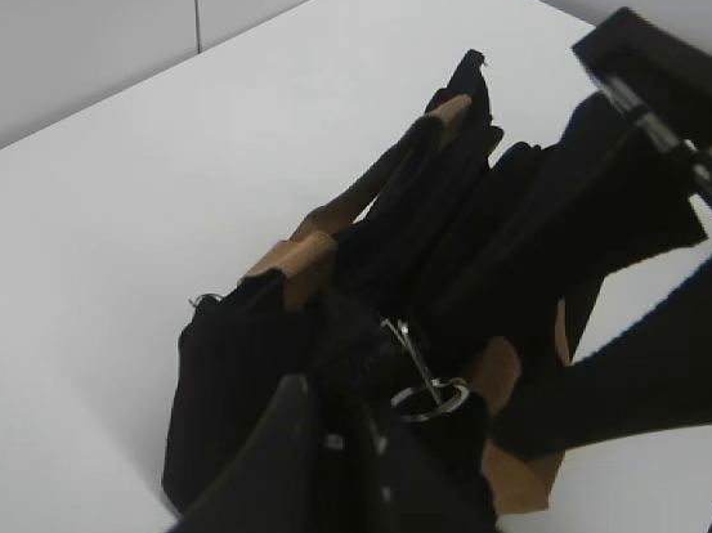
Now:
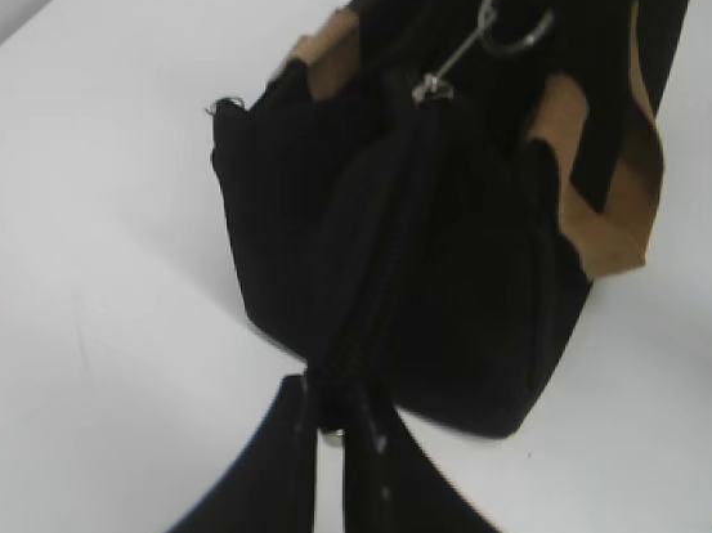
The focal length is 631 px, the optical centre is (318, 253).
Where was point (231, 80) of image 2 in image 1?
[203, 247]
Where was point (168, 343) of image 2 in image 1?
[69, 496]
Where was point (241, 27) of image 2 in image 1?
[224, 203]
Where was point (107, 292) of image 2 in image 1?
[22, 428]
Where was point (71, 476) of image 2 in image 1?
out of view
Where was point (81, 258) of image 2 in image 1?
[7, 385]
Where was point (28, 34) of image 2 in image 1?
[25, 157]
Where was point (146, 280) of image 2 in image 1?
[66, 423]
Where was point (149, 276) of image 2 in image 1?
[71, 420]
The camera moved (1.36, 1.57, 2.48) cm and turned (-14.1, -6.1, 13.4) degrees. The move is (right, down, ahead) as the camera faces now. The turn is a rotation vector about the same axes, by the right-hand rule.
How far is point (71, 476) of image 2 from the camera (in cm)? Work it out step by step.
Match in image 1: out of view, so can't triangulate
Depth by eye ≈ 34.5 cm
